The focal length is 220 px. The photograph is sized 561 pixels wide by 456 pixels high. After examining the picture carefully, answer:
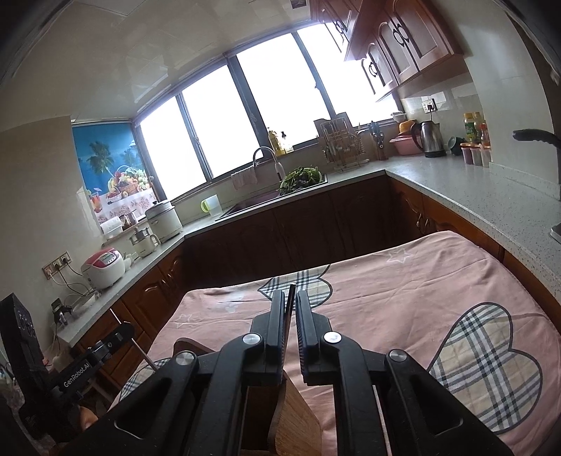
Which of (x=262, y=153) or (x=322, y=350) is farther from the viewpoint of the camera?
(x=262, y=153)

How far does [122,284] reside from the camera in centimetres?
95.2

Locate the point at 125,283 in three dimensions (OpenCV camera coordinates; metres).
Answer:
(-0.889, 0.237, 0.947)

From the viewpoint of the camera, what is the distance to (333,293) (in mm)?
422

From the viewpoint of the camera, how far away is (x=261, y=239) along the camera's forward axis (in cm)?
139.4

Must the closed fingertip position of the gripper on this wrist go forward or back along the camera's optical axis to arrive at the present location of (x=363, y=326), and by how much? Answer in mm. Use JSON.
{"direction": "forward", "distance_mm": 187}

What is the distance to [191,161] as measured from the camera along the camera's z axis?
6.635ft

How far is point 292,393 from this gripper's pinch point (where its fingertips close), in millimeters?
89

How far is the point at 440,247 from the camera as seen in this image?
392mm

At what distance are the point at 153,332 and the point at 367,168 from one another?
1.63 meters

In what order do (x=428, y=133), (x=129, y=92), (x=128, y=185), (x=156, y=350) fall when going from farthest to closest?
(x=128, y=185), (x=129, y=92), (x=428, y=133), (x=156, y=350)

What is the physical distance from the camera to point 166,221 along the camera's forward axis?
154.6cm

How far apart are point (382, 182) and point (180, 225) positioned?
1566mm

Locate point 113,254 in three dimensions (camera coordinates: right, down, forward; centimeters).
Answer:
(-107.2, 8.4, 102.9)

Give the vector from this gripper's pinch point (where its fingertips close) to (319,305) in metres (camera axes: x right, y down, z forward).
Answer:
(0.066, 0.091, 0.277)

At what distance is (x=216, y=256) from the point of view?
4.927ft

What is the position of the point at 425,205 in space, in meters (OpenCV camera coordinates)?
(0.530, -0.133, 0.682)

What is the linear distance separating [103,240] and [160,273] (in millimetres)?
684

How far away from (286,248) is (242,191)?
0.76 m

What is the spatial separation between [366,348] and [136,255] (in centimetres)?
172.9

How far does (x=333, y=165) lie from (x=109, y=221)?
1.88 m

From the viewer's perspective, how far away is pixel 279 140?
5.449 feet

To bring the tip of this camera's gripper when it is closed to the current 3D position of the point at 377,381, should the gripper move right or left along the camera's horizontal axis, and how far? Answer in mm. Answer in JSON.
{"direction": "right", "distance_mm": 31}

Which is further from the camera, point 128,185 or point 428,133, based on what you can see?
point 128,185

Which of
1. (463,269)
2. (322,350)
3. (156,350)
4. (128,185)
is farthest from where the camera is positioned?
(128,185)

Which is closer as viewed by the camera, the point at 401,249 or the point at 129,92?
the point at 401,249

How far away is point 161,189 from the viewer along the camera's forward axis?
7.089ft
